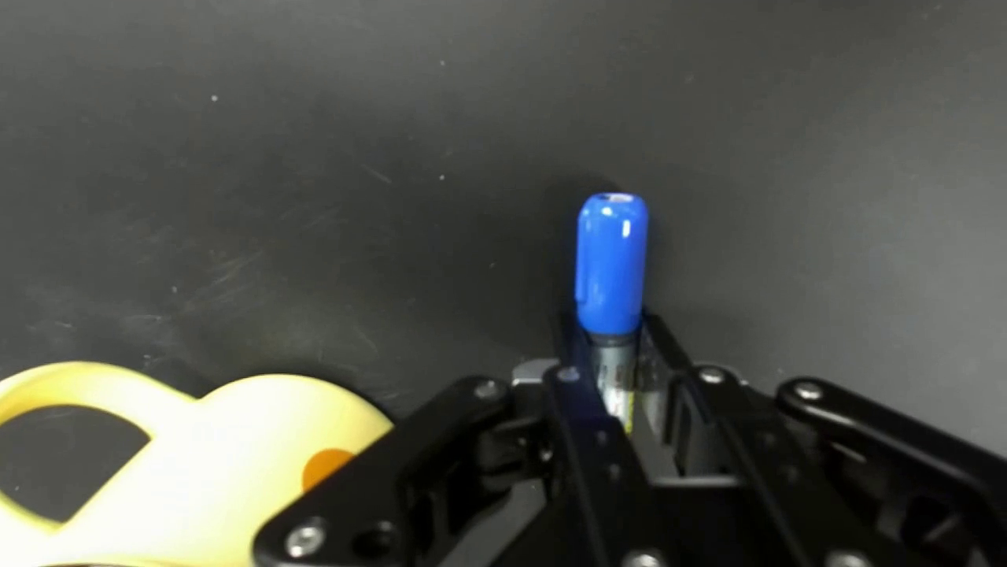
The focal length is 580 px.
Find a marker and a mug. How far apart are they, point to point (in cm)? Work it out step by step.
Marker: at (614, 211), depth ≈ 14.6 cm
Mug: at (246, 443), depth ≈ 15.0 cm
Gap across the image ≈ 11.2 cm
Depth gap = 15.0 - 14.6 = 0.4 cm
Straight-line distance = √(gap across the image² + depth gap²) = √(11.2² + 0.4²) = 11.2 cm
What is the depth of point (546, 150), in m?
0.157
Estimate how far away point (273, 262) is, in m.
0.173
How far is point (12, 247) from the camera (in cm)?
17.3
